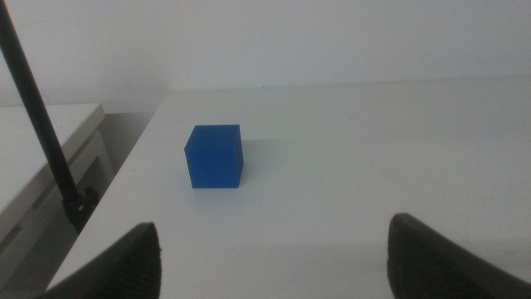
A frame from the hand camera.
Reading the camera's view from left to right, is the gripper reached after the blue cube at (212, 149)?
yes
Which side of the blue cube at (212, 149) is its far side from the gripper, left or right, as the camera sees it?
left
